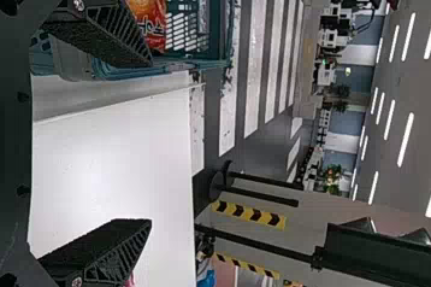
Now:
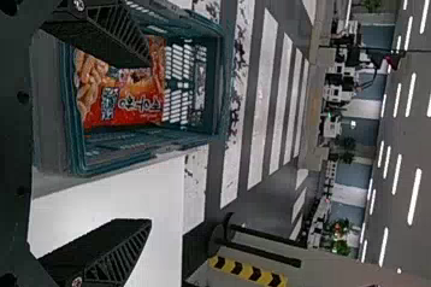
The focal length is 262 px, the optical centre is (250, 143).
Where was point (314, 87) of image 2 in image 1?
[309, 32]
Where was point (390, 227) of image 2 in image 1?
[381, 170]
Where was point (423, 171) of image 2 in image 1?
[415, 115]
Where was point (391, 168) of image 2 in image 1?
[384, 114]
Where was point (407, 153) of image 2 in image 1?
[401, 98]
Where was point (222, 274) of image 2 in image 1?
[224, 216]
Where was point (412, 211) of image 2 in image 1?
[402, 154]
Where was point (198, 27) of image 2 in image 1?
out of view
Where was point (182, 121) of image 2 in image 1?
[186, 47]
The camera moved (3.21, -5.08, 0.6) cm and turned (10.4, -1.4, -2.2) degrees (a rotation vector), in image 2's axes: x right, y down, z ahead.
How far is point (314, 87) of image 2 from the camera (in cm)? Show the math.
Same point in image 1: (309, 32)
Lens distortion: small
With the camera's turn undone = (309, 32) rotated by (-10.4, 1.4, 2.2) degrees = (315, 86)
Disparity in x = 315 - 314 = 1 px, too small to triangulate
Depth ≈ 692.4 cm
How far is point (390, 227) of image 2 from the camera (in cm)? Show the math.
Same point in image 1: (381, 170)
Lens distortion: small
With the camera's turn undone = (381, 170) rotated by (-10.4, 1.4, 2.2) degrees = (392, 226)
Disparity in x = 392 - 390 = 2 px, too small to triangulate
Depth ≈ 766.0 cm
